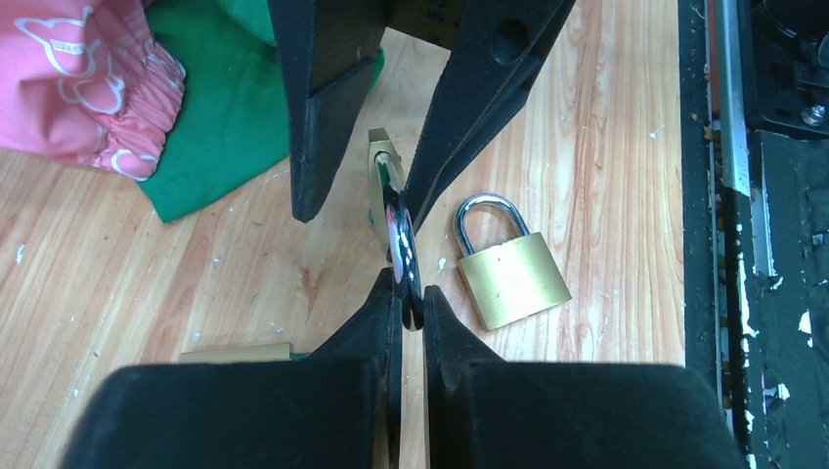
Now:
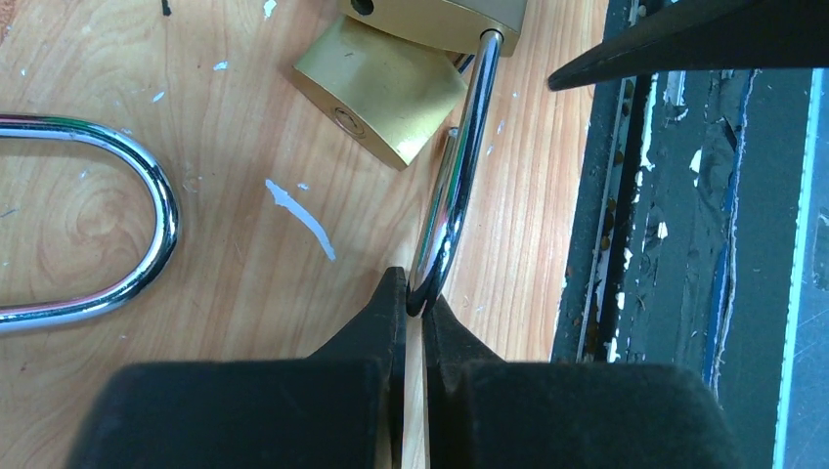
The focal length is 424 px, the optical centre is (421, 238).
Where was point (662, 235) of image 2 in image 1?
[784, 396]
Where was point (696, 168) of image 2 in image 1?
[807, 329]
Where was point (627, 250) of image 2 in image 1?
[747, 412]
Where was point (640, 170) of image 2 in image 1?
[744, 337]
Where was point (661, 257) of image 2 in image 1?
[788, 418]
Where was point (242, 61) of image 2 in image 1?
hidden
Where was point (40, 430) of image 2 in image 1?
out of view
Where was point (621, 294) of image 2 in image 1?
[751, 456]
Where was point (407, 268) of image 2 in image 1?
hidden
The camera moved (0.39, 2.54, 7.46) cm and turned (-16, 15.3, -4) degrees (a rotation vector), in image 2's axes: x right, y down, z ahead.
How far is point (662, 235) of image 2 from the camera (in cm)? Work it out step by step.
Same point in image 1: (784, 396)
Lens distortion: small
Corrected for the turn = (784, 396) rotated by (16, -15.3, 4) degrees = (601, 273)
Shift in x = 601 - 662 = -61 px
Pixels from centre = 601 - 421 = 180 px
Depth = (focal length * move right - pixels from centre * move ahead) / shift = (424 * 0.39 - 180 * 7.46) / (-61) = (165.36 - 1342.8) / (-61) = -1177.44 / (-61) = 19.3 cm
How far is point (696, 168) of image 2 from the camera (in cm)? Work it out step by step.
Same point in image 1: (807, 329)
Lens distortion: small
Corrected for the turn = (807, 329) rotated by (16, -15.3, 4) degrees = (629, 222)
Shift in x = 629 - 696 = -67 px
Pixels from centre = 629 - 421 = 208 px
Depth = (focal length * move right - pixels from centre * move ahead) / shift = (424 * 0.39 - 208 * 7.46) / (-67) = (165.36 - 1551.68) / (-67) = -1386.32 / (-67) = 20.7 cm
